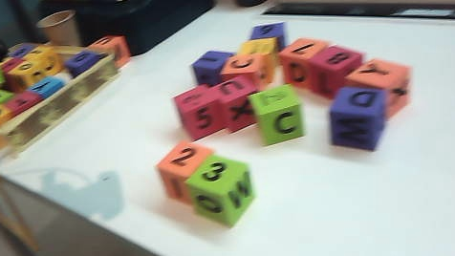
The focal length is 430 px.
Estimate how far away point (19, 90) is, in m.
0.88
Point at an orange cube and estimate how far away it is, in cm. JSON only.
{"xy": [110, 44], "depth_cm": 83.4}
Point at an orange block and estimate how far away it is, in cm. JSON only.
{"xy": [178, 165], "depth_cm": 48.8}
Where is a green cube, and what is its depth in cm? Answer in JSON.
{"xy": [221, 189], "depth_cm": 43.8}
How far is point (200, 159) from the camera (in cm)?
48.6
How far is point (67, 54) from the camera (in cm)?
89.4
